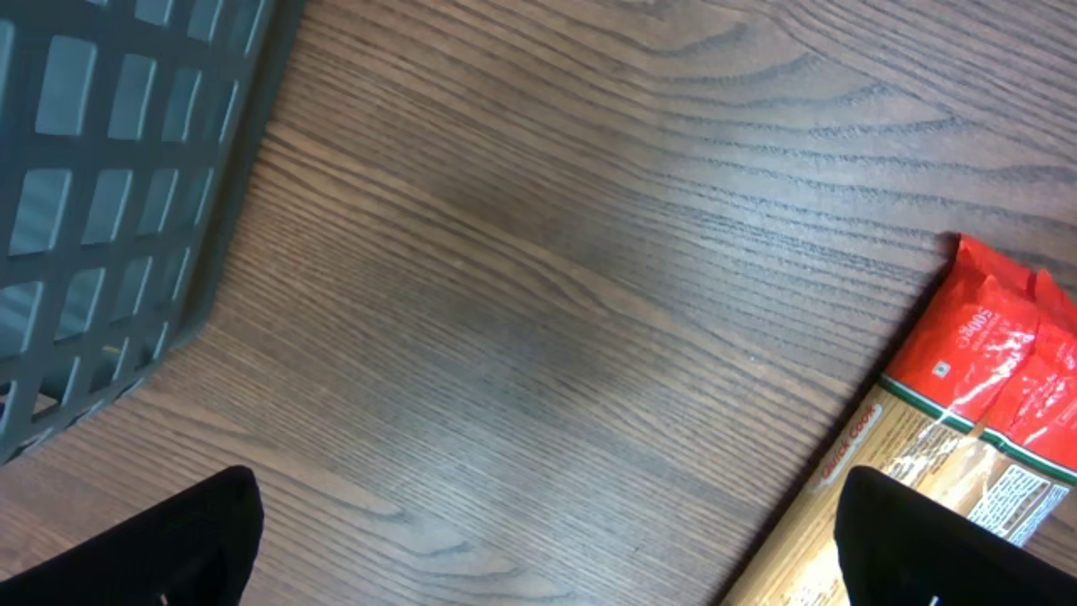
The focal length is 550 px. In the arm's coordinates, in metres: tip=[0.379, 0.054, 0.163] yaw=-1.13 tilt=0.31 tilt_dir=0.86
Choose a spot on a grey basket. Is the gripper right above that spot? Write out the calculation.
Grey basket: pixel (140, 78)
Spot straight below the gripper: (584, 313)
Gap right in the image: about -0.132 m
Gap up in the image: about 0.088 m
Image right, in the arm's axes = (cos(yaw), sin(yaw)) = (cos(-1.13), sin(-1.13)) = (0.427, -0.904)
Image up, in the arm's axes = (-sin(yaw), cos(yaw)) = (0.904, 0.427)
Move = gap right * image right + gap up * image up = -0.132 * (0.427, -0.904) + 0.088 * (0.904, 0.427) = (0.023, 0.157) m
Goal = tip + move = (0.379, 0.054) + (0.023, 0.157) = (0.402, 0.211) m
Distance to move = sqrt(0.023^2 + 0.157^2) = 0.159 m
Lined up (within 0.02 m)? 0.159 >= 0.02, so no
